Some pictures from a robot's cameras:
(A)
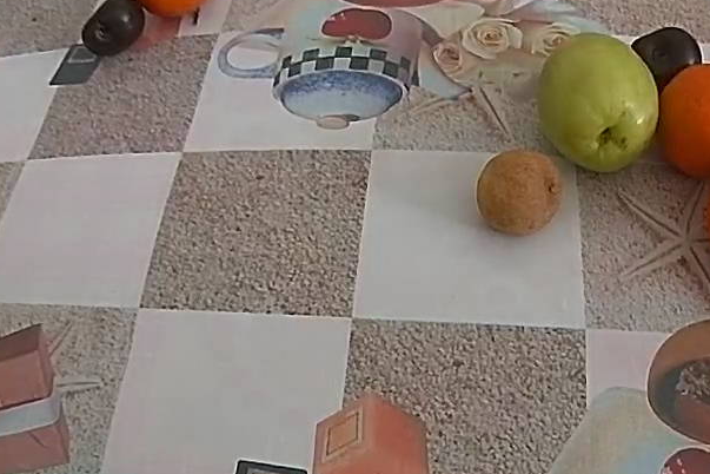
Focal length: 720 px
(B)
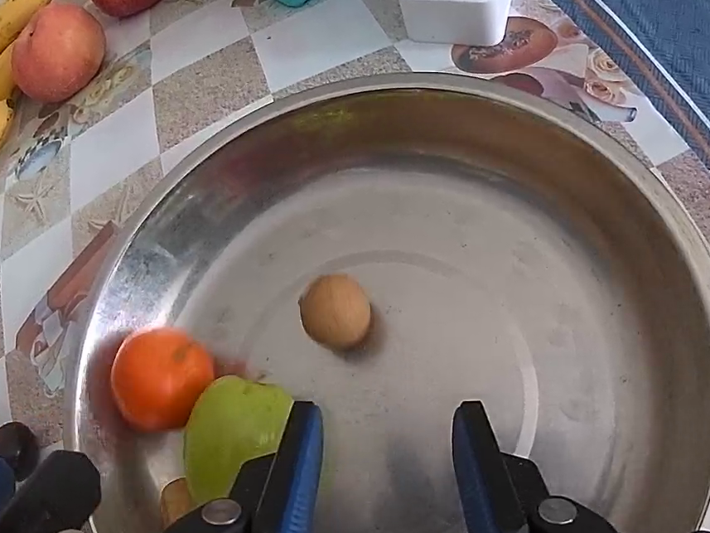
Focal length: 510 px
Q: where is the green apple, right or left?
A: Left.
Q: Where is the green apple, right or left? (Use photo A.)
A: Right.
